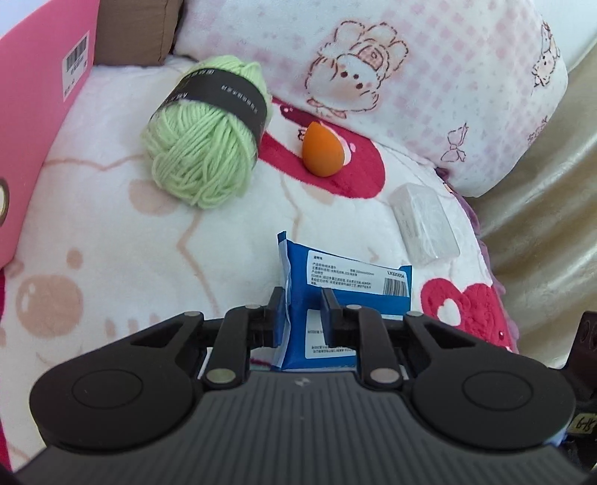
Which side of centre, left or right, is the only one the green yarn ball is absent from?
Right.
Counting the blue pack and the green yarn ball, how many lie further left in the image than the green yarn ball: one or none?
None.
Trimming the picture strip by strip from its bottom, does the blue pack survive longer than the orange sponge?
No.
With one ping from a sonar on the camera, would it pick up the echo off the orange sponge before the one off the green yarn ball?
No.
